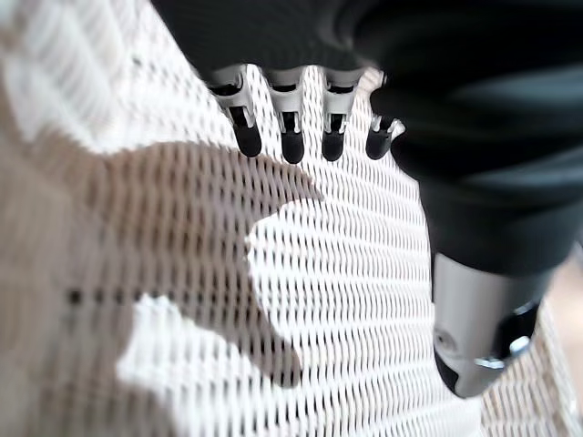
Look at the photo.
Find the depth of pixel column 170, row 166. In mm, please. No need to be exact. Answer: 128 mm
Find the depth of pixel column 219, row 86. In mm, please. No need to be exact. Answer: 98 mm
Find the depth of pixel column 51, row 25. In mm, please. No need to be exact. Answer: 80 mm
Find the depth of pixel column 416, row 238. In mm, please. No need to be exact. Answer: 249 mm
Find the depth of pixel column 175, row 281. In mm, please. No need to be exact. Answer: 118 mm
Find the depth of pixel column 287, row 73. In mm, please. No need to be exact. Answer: 92 mm
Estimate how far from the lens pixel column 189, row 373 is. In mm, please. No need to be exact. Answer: 113 mm
